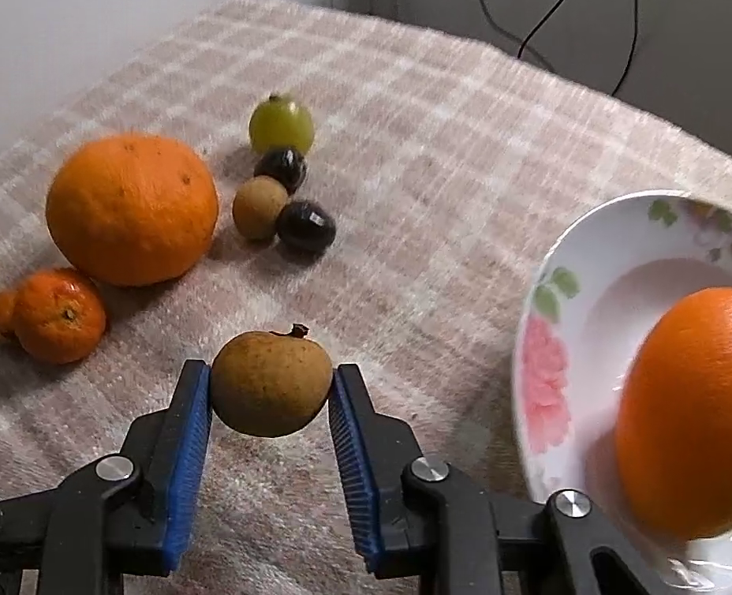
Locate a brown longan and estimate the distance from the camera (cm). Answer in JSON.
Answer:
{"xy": [272, 393], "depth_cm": 10.9}

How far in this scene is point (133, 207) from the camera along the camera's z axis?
0.529ft

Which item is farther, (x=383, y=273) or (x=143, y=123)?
(x=143, y=123)

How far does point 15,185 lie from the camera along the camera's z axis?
0.787ft

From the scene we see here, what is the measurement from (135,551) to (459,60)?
12.87 inches

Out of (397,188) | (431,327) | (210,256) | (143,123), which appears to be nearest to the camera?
(431,327)

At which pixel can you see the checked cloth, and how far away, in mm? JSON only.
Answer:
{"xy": [420, 134], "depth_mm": 255}

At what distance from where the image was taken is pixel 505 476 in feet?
0.502

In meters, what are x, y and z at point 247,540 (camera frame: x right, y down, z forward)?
(-0.034, 0.079, 0.139)

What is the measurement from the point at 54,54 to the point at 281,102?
224 millimetres

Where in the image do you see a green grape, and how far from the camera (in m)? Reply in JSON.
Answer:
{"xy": [281, 124], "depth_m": 0.229}

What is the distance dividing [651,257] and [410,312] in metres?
0.107

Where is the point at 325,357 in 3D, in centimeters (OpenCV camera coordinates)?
(-1.0, 1.5, 11.9)

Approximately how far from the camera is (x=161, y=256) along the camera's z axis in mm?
175

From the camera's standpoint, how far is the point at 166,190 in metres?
0.170

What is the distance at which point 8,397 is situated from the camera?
0.161 m

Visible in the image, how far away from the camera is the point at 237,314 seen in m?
0.190

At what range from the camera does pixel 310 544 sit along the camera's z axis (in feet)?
0.457

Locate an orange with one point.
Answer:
(707, 414)

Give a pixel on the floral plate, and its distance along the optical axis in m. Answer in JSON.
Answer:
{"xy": [569, 275], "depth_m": 0.166}

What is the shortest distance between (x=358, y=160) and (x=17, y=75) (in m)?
0.273

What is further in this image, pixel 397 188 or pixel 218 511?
pixel 397 188
